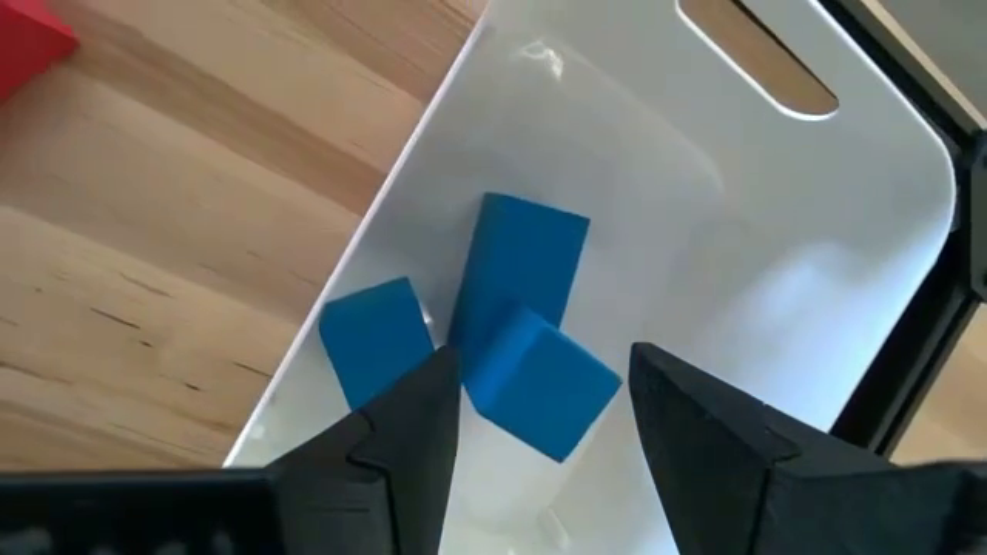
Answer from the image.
(1) Going to the red block near 39,40 and then back again, does the gripper move leftward first, in the camera's view?
Solution: yes
(2) If the blue cube near 529,236 and the blue bar block near 372,322 were swept leftward together in the camera's view, which of the blue bar block near 372,322 or the blue cube near 529,236 would be at the back, liable to be bumped from behind?
Solution: the blue cube
(3) If the image were flipped only top to bottom, which side of the red block near 39,40 would the blue cube near 529,236 be on, right or left?
Solution: right
(4) Turn the image a quarter turn anticlockwise: which of the blue bar block near 372,322 or the red block near 39,40 is then nearer the left-hand edge?
Solution: the red block
(5) Annotating this image, I draw a line starting at the blue bar block near 372,322 and ending at the gripper. Does it head left or right?
Solution: right
